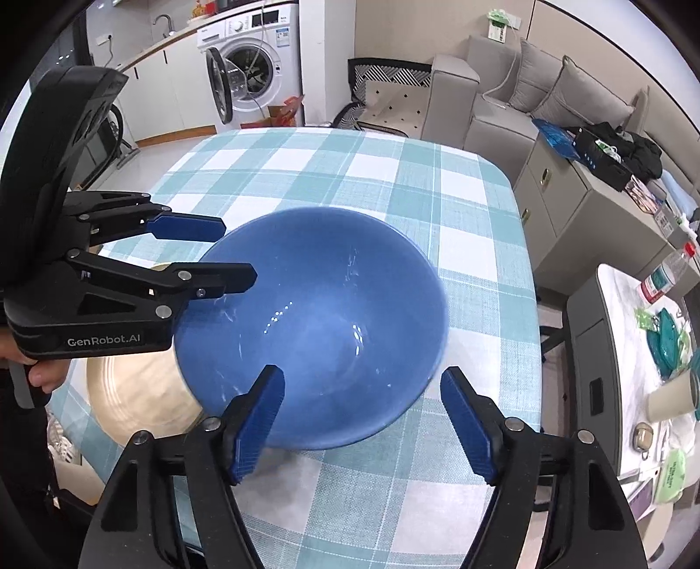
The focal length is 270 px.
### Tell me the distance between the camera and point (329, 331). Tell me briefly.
Roughly 21.3 centimeters from the viewpoint.

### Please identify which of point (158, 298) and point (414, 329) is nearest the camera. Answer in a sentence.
Point (158, 298) is closer.

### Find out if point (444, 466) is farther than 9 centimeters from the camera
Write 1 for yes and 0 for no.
1

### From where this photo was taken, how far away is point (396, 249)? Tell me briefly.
Roughly 18.5 centimeters from the viewpoint.

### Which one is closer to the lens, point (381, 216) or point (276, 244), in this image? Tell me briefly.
Closer: point (276, 244)

